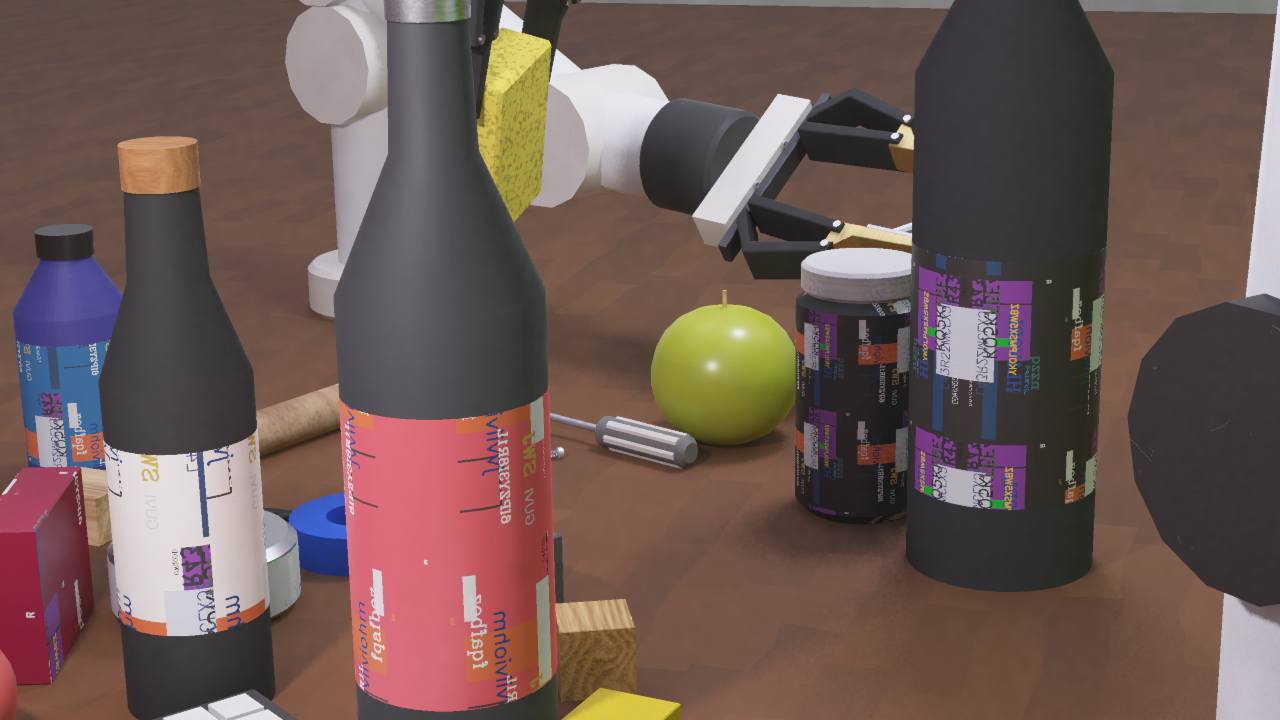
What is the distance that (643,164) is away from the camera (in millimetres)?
1267

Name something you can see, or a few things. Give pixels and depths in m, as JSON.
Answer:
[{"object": "cube", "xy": [595, 648], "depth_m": 0.845}, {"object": "box", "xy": [43, 571], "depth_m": 0.866}]

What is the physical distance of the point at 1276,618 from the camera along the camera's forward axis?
62.2cm

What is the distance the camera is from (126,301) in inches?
31.63

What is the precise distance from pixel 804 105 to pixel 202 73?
5.190 ft

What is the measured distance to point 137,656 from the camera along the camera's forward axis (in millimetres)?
831

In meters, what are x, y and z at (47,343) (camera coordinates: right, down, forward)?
(-0.308, -0.009, 1.083)

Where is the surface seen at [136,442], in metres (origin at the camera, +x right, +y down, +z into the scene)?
(-0.194, 0.032, 0.801)

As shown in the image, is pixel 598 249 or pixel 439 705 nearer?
pixel 439 705

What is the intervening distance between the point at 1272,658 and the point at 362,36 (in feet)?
2.945

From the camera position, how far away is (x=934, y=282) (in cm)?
93.5

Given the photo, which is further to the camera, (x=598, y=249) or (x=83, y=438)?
(x=598, y=249)

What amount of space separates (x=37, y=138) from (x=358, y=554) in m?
1.589

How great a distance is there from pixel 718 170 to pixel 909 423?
31.5 centimetres

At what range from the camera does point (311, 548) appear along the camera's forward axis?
990 mm

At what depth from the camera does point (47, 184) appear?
1961mm

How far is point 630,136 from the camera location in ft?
4.188

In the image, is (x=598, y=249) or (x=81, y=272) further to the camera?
(x=598, y=249)
